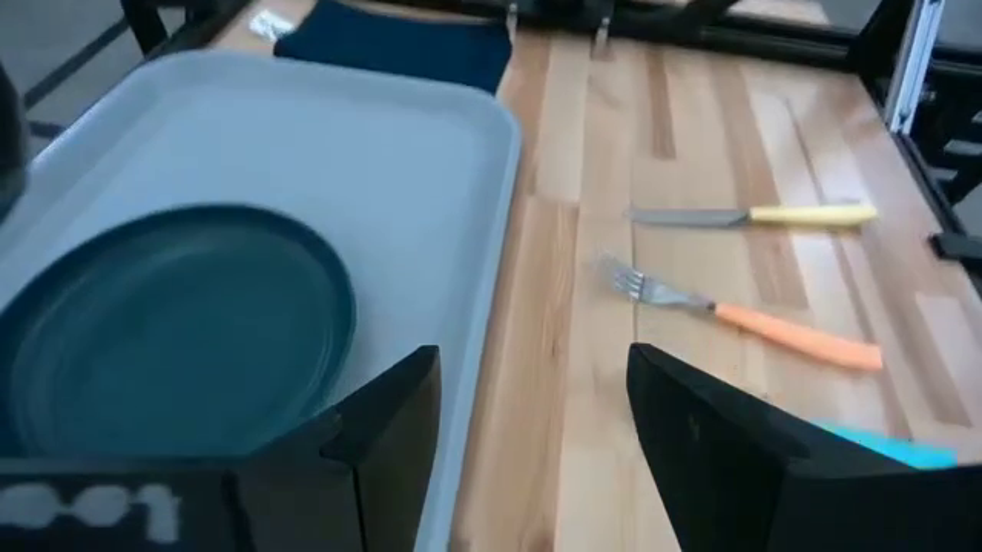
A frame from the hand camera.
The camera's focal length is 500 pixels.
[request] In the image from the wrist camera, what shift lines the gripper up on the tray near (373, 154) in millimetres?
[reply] 117 left and 12 up
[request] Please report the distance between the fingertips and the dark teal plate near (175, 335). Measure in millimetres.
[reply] 282
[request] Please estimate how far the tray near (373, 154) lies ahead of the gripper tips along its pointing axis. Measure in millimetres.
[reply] 348
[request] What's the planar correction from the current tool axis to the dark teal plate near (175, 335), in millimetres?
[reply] 207 left and 79 down
